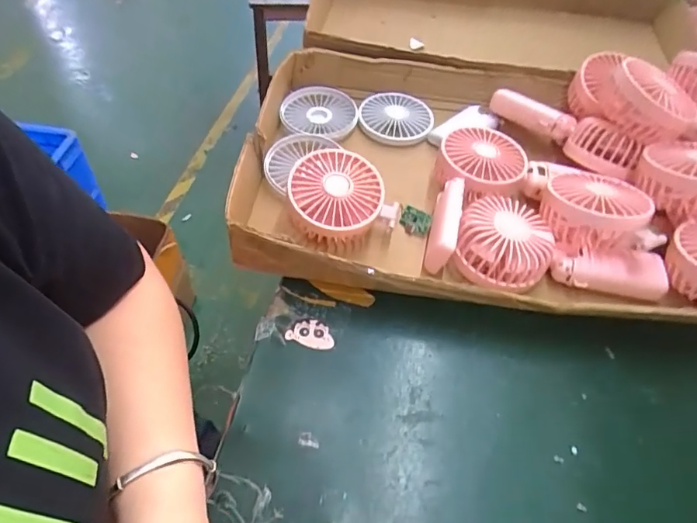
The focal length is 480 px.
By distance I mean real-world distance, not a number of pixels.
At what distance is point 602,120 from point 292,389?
413mm

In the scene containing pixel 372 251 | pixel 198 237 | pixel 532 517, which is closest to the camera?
pixel 532 517

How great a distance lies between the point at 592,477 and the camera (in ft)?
1.101

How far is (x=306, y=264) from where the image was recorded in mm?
404

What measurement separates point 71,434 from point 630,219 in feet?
1.357

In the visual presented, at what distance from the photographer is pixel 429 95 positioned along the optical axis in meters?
0.590

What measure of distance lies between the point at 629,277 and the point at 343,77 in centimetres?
38.3

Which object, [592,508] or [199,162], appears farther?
[199,162]

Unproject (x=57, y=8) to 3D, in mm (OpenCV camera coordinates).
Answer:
(-1384, -1203, 2282)

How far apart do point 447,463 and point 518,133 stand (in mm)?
391

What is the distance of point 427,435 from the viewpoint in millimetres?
351

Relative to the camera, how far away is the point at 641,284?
407 mm

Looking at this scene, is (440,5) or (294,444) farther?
(440,5)

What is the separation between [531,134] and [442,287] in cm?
27.7

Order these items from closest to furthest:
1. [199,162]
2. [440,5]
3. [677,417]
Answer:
[677,417] < [440,5] < [199,162]

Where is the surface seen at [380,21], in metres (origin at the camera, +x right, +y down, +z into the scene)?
(0.054, -0.406, 0.812)

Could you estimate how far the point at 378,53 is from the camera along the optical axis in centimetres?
57.3

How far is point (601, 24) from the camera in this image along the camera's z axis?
761 mm

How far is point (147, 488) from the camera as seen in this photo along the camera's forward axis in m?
0.253

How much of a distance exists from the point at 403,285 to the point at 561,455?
168 mm

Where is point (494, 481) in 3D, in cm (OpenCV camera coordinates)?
(10.1, 15.2, 33.1)

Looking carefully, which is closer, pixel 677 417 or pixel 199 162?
pixel 677 417

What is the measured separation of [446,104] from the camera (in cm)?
59.7
